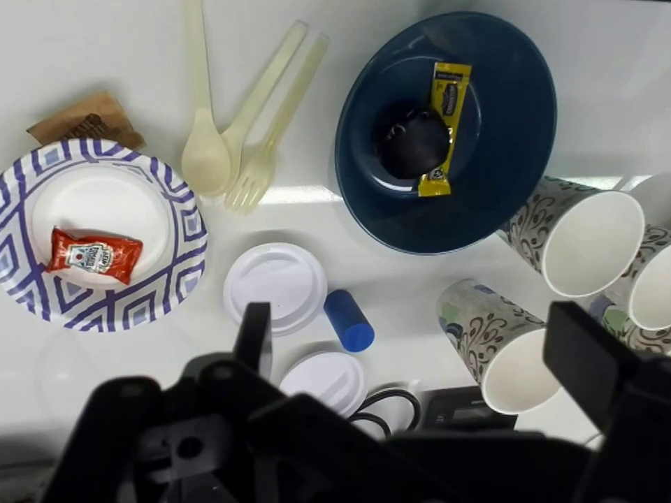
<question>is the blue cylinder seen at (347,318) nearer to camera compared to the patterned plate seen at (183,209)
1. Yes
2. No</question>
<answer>2</answer>
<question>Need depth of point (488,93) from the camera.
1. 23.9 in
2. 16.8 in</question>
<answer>2</answer>
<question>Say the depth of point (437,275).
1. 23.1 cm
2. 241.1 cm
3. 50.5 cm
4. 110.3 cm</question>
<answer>3</answer>
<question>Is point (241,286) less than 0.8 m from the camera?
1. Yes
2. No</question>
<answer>1</answer>
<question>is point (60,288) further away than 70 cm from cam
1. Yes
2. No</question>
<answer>2</answer>
